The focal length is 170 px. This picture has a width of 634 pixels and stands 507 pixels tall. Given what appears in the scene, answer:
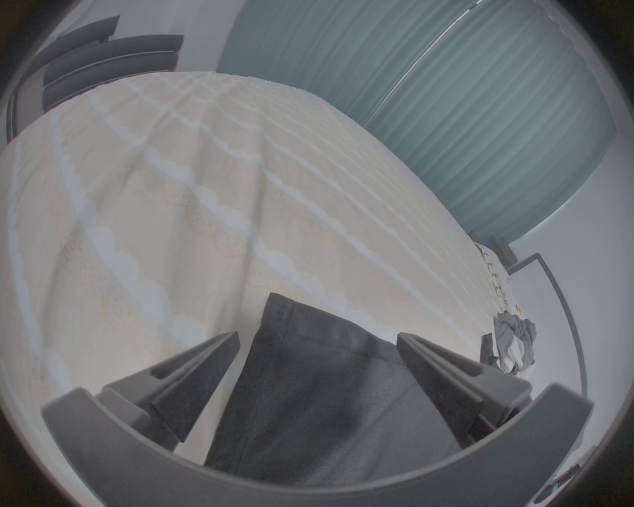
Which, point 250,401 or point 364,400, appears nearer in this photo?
point 250,401

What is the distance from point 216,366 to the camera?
0.208 feet

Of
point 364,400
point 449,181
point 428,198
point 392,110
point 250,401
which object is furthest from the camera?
point 449,181

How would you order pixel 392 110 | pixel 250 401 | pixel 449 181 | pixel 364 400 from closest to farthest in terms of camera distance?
pixel 250 401 → pixel 364 400 → pixel 392 110 → pixel 449 181

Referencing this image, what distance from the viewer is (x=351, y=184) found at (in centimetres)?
26.9

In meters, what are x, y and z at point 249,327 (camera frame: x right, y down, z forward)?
(-0.039, 0.043, 0.091)

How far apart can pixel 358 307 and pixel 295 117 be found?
0.42 meters

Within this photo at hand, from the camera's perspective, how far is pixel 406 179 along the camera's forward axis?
60.0cm

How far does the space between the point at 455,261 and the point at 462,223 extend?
136.5 cm

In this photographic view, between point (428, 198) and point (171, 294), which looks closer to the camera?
point (171, 294)

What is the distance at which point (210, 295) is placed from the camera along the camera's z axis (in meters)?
0.09

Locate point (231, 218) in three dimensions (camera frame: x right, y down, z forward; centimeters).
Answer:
(-6.4, -2.6, 12.1)

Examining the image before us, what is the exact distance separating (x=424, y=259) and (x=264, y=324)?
29.3cm

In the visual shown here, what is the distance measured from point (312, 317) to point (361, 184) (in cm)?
25.8

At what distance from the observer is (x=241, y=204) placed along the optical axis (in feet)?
0.43

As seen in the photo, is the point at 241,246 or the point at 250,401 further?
the point at 241,246

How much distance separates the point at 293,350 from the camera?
9.5 centimetres

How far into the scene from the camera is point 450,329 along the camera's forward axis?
0.700 feet

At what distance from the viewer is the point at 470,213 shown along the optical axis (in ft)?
3.95

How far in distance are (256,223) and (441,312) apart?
281 millimetres

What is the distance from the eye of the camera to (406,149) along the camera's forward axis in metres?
1.12

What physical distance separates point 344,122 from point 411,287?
0.75 metres

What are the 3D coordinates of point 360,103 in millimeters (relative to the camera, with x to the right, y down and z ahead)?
(336, -1135, 1012)
